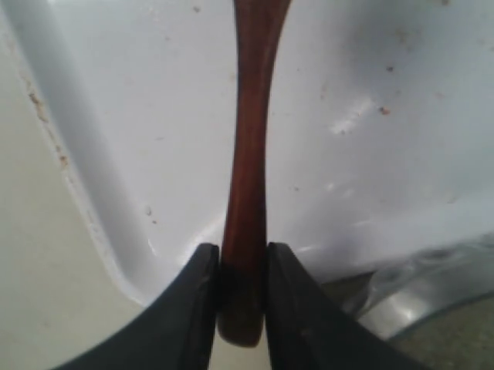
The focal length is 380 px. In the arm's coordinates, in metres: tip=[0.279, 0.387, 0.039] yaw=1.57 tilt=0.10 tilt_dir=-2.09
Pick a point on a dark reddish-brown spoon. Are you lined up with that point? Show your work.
Dark reddish-brown spoon: at (259, 18)
Where the gripper would land: (244, 270)
Gap right in the image ≈ 0.002 m
Gap up in the image ≈ 0.073 m
Image right, in the arm's axes = (cos(yaw), sin(yaw)) = (cos(1.57), sin(1.57)) = (0.001, 1.000)
Image up, in the arm's axes = (-sin(yaw), cos(yaw)) = (-1.000, 0.001)
Move = gap right * image right + gap up * image up = 0.002 * (0.001, 1.000) + 0.073 * (-1.000, 0.001) = (-0.073, 0.002) m
Goal = tip + move = (0.279, 0.387) + (-0.073, 0.002) = (0.206, 0.389) m
Length of the move = sqrt((-0.073)^2 + 0.002^2) = 0.073 m
Lined up (within 0.02 m)? 0.073 >= 0.02, so no
